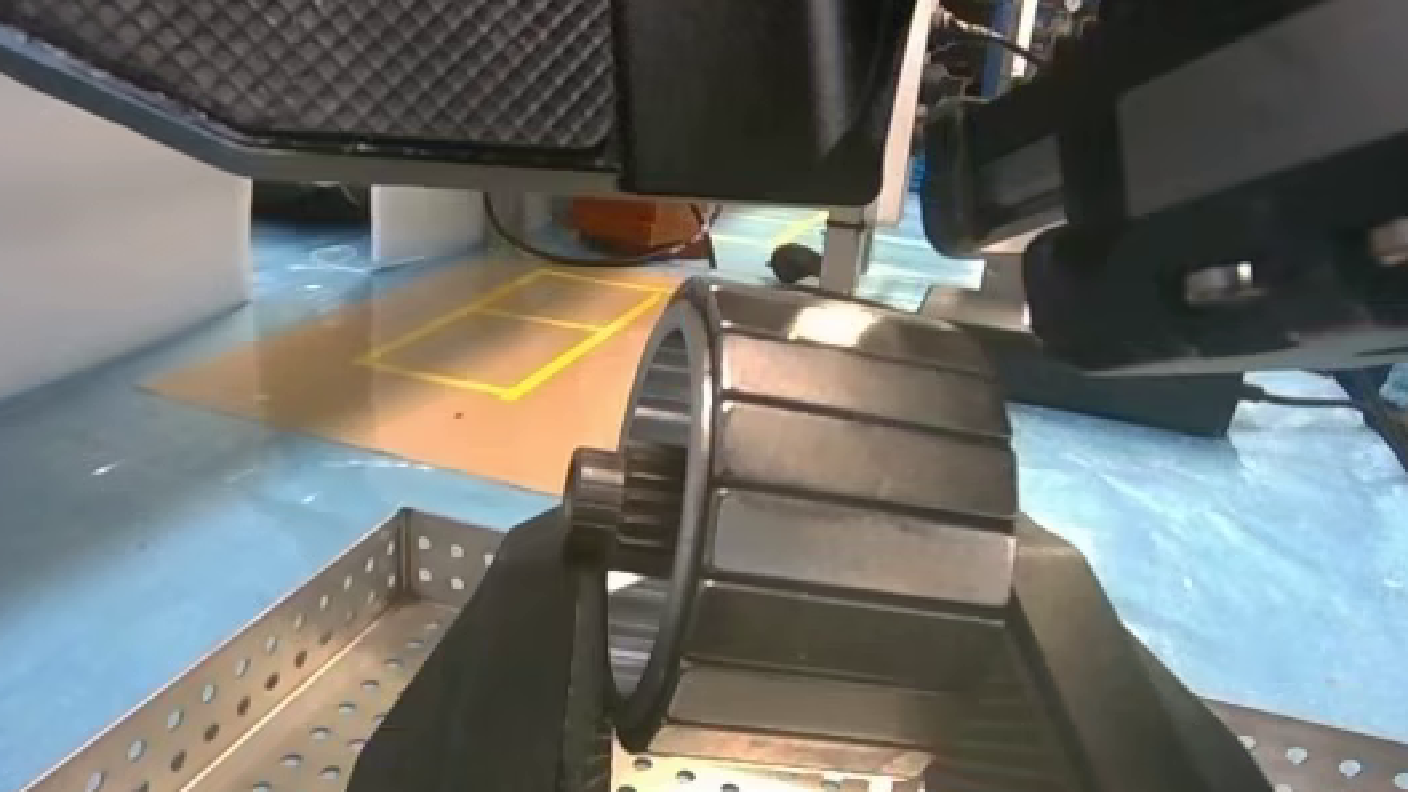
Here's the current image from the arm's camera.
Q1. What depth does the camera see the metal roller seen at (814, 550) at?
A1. around 7.0 cm

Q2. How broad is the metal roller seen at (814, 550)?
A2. around 3.5 cm

